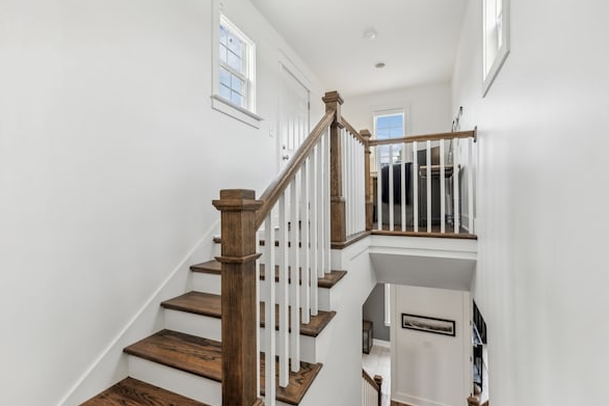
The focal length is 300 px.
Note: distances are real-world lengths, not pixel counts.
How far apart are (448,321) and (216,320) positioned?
169 inches

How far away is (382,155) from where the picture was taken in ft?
17.3

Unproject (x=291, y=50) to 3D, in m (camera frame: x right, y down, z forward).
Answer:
(-0.18, -2.06, 4.07)

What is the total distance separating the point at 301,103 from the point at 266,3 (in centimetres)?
145

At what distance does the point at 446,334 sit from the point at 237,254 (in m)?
4.92

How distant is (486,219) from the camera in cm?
206

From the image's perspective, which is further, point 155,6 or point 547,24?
point 155,6

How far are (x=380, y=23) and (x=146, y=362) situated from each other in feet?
12.7

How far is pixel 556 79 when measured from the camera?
988mm

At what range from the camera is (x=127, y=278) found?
1811 millimetres

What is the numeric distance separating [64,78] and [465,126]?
3.36m

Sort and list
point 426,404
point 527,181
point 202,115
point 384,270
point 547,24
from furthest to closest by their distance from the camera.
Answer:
point 426,404 > point 384,270 > point 202,115 > point 527,181 > point 547,24

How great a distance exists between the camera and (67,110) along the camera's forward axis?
1.52m

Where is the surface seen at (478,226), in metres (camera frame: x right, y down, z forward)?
(1.35, 0.19, 2.36)

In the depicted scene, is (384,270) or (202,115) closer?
(202,115)

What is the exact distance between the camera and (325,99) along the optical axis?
1969 millimetres

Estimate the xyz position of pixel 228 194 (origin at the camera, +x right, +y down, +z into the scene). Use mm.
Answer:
(-261, -28, 1031)

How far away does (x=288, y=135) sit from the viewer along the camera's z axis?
13.0 feet

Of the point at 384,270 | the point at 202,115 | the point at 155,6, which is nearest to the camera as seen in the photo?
the point at 155,6

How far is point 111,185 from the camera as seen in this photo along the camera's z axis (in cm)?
174

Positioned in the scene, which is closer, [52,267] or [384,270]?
[52,267]

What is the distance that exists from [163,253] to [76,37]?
4.36 feet

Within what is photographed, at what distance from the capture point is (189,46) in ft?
7.67
